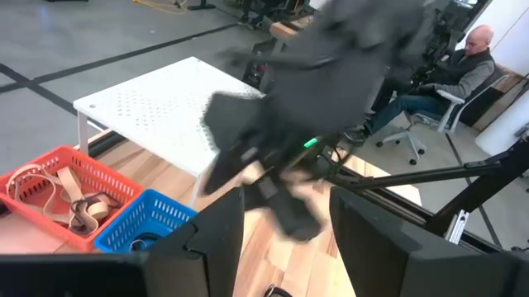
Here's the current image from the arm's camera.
To centre the blue basket located at (154, 214) in the photo, should the blue basket located at (154, 214) be slid right or left, as seen from the camera? Answer: right
Sweeping your eyes across from the left edge, would the orange basket located at (100, 180) be seen before or after the midpoint? Answer: before
After mirroring the image top-to-bottom, is the blue basket located at (154, 214) on the right or left side? Answer: left
